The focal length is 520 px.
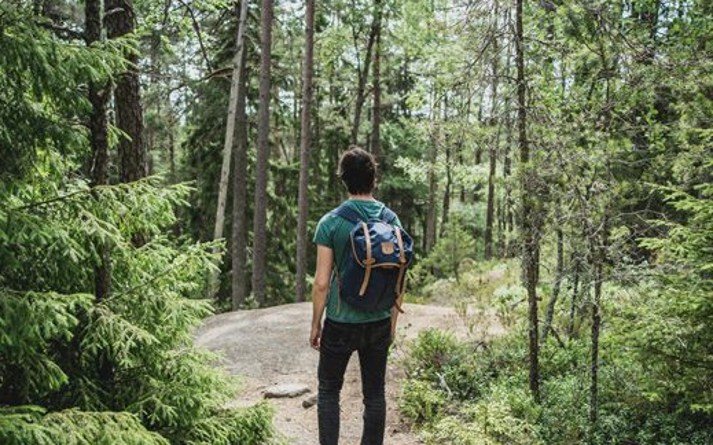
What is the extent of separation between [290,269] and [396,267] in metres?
17.1

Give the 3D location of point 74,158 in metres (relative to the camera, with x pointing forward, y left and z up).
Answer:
(3.91, 2.12, 0.48)

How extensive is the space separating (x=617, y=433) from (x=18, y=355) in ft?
16.9

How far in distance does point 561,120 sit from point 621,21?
1178 mm

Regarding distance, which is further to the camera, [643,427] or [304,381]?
[304,381]

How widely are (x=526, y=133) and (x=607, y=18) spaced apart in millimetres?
1382

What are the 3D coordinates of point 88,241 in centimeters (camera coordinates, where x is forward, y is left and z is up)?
(356, 184, -13)

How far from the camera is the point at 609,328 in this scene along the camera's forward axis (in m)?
5.85

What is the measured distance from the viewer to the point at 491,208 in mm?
24153

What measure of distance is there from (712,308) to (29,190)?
5829 mm

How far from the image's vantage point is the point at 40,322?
2.74 m

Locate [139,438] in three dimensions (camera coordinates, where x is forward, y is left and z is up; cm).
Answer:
(299, 125, -125)

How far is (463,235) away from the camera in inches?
690

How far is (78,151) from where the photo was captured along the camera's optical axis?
3.56 m

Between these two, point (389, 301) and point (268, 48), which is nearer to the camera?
point (389, 301)

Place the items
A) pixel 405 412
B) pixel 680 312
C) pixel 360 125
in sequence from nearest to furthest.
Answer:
pixel 680 312 → pixel 405 412 → pixel 360 125

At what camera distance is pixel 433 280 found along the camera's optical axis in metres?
18.0

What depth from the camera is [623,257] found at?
16.7ft

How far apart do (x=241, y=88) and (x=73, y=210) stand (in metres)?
13.8

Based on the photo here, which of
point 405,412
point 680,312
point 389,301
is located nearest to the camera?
point 389,301

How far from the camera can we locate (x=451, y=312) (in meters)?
11.7

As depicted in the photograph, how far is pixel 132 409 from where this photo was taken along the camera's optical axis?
3578 millimetres

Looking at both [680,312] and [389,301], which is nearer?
[389,301]
